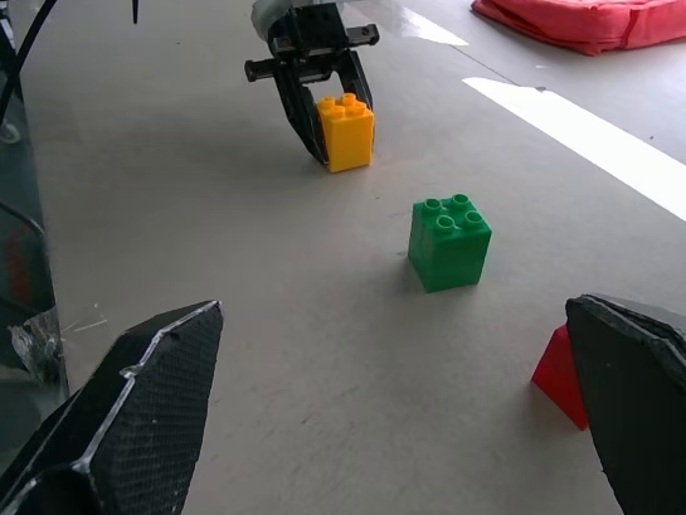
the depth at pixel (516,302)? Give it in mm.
256 millimeters
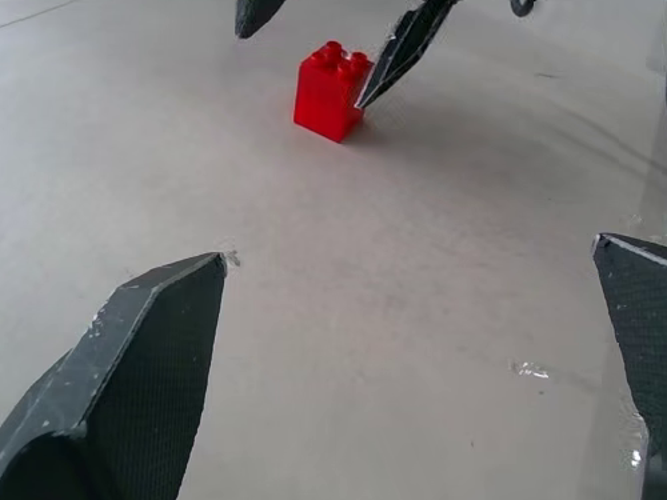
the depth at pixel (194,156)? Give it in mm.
257 millimeters
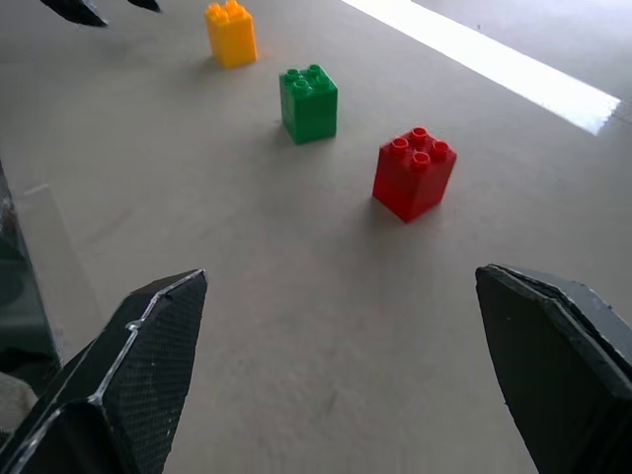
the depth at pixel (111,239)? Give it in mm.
220 millimeters
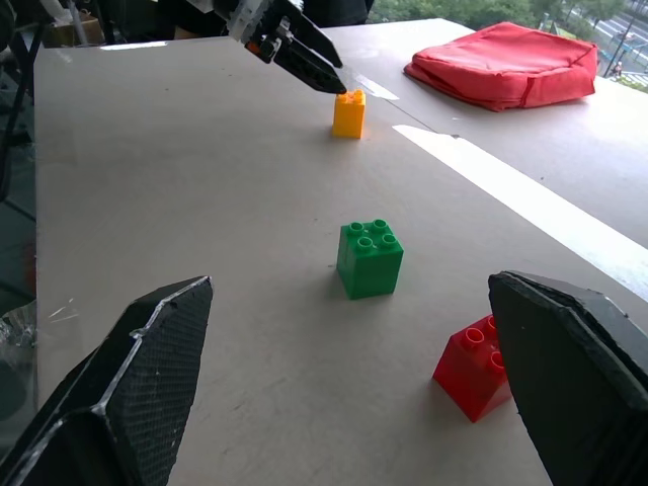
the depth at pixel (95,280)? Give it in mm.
256 millimeters
